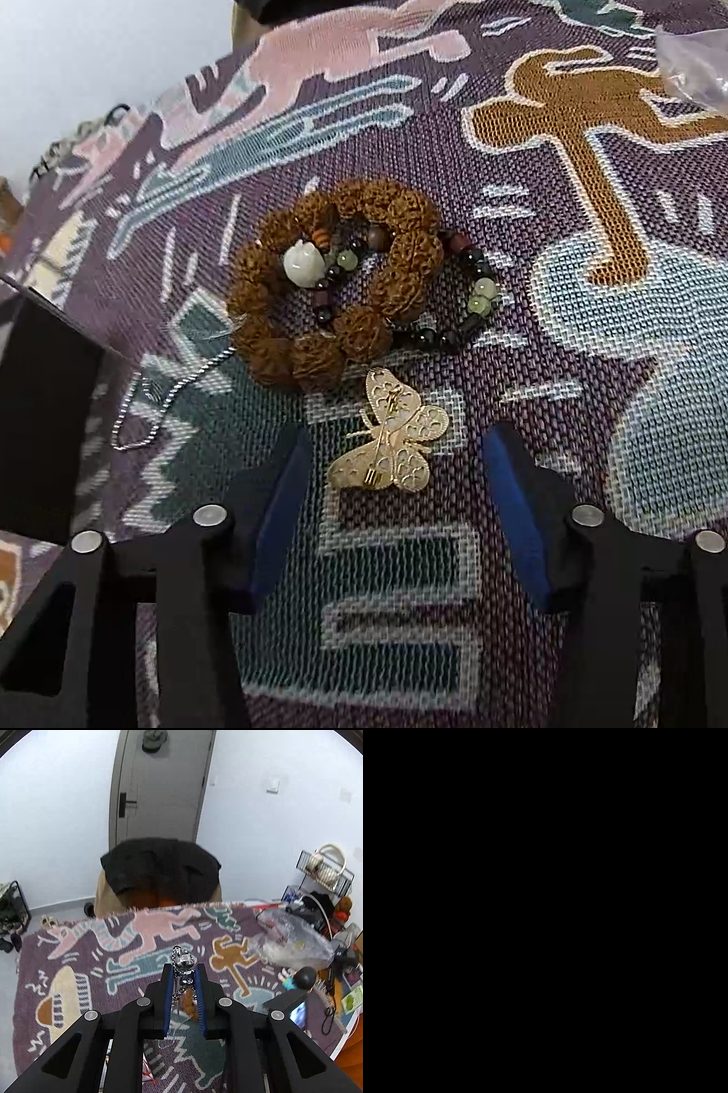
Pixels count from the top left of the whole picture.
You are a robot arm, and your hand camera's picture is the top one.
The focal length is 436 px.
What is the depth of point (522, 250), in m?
0.157
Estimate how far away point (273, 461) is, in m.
0.095
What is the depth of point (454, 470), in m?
0.124
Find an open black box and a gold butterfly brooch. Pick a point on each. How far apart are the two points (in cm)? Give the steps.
Open black box: pixel (29, 423), depth ≈ 14.2 cm
Gold butterfly brooch: pixel (391, 437), depth ≈ 12.9 cm
Gap across the image ≈ 16.6 cm
Depth gap = 14.2 − 12.9 = 1.3 cm
Distance = √(gap across the image² + depth gap²) = √(16.6² + 1.3²) = 16.7 cm
